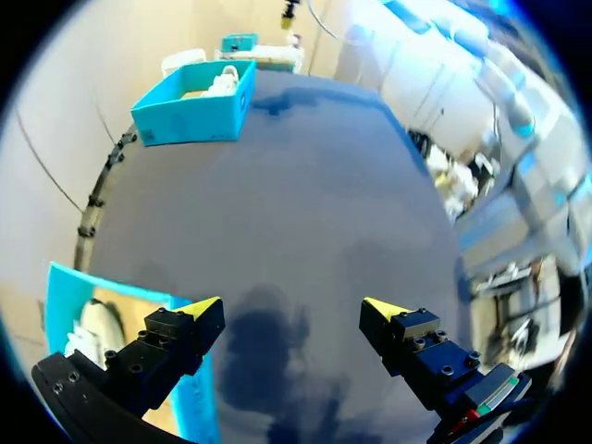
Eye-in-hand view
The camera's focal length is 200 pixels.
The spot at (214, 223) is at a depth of 354 millimetres.
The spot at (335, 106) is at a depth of 644 millimetres.
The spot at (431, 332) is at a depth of 61 millimetres.
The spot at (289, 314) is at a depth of 300 millimetres.
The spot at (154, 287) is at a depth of 277 millimetres.
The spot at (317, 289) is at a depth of 325 millimetres.
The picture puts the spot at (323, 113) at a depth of 601 millimetres.
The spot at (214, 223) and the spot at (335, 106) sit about 625 millimetres from each other.
